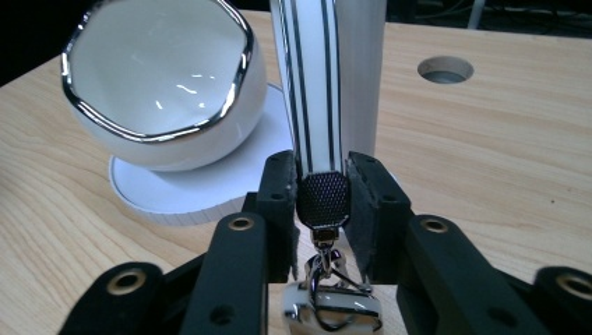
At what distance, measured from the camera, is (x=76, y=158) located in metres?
0.294

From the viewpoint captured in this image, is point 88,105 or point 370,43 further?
point 88,105

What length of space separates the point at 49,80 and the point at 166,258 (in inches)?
15.21

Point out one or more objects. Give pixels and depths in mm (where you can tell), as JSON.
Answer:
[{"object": "dark metal cap", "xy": [321, 200], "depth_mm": 96}, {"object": "bowl", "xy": [161, 77], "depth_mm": 247}, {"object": "silver clasp", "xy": [333, 307]}]

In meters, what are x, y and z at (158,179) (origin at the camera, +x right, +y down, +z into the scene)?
(-0.107, 0.010, 0.236)

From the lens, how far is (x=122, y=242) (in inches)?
8.59

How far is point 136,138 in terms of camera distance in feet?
0.583

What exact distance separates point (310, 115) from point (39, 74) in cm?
52.3

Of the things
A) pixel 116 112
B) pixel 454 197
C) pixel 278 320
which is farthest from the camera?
pixel 116 112

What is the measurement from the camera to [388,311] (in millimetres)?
159

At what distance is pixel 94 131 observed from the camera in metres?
0.186

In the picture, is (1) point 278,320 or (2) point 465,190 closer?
(1) point 278,320

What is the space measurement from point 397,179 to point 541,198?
8.7 cm

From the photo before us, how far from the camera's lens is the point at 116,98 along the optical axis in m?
0.227

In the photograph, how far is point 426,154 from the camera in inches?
8.98

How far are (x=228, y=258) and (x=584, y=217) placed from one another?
21.9cm

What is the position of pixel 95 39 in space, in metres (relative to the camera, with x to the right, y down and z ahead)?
(-0.138, -0.088, 0.207)

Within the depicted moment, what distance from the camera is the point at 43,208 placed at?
0.834ft
